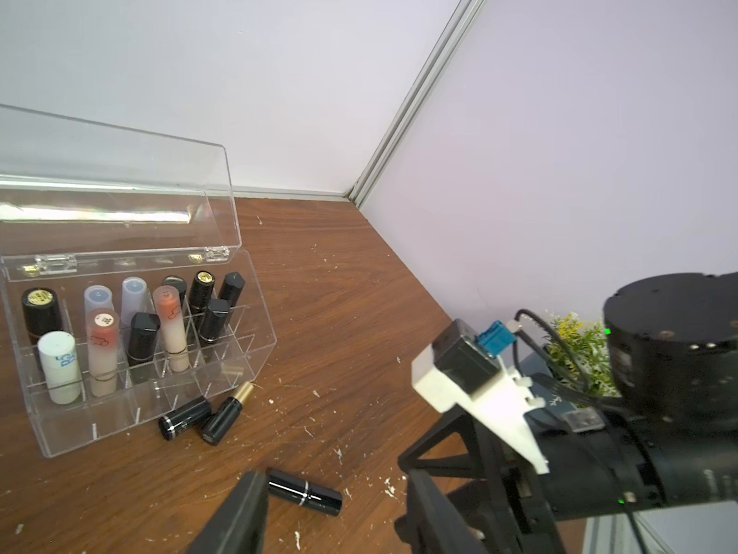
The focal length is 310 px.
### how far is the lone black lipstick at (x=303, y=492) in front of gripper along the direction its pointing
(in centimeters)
11.6 centimeters along the approach axis.

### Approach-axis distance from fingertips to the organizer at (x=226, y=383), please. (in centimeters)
Roughly 18.3 centimeters.

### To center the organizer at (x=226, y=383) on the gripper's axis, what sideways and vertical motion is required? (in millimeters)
To line the gripper up with the organizer at (x=226, y=383) in its own frame, it should move 107 millimeters left and 123 millimeters down.

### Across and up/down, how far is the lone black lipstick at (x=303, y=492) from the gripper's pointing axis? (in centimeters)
The in-plane displacement from the gripper axis to the lone black lipstick at (x=303, y=492) amounts to 2.7 centimeters left and 18.3 centimeters down.

